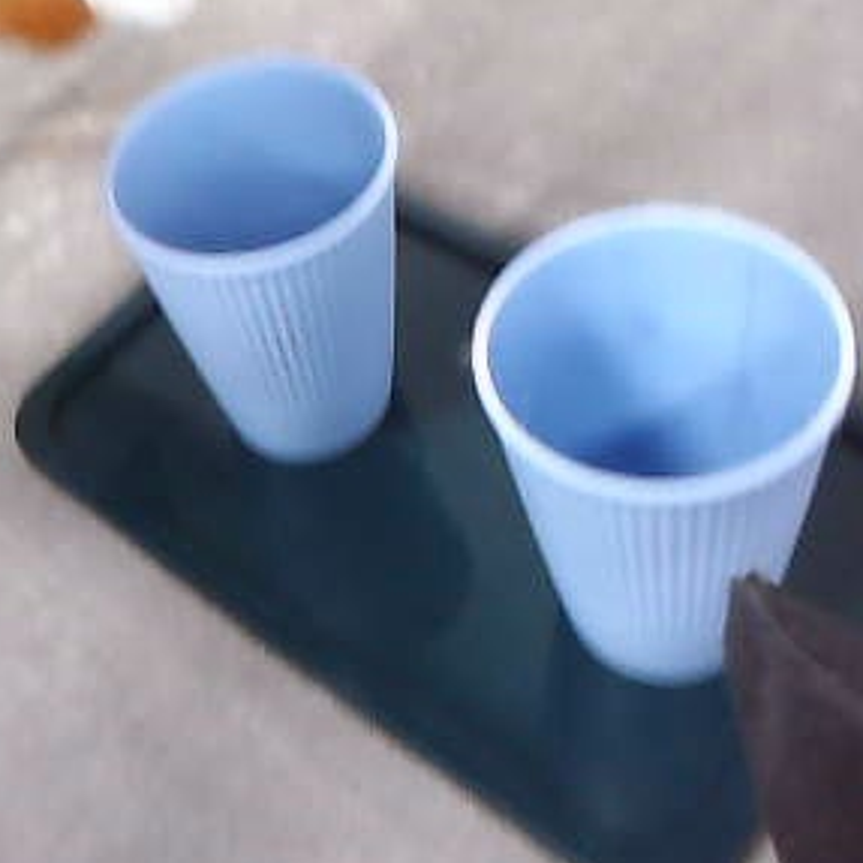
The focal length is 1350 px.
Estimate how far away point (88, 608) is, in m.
0.42
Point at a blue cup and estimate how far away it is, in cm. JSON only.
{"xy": [666, 350], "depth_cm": 36.3}
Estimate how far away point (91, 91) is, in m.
0.59
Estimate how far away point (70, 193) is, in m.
0.55
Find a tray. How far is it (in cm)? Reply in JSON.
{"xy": [386, 566], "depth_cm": 40.8}
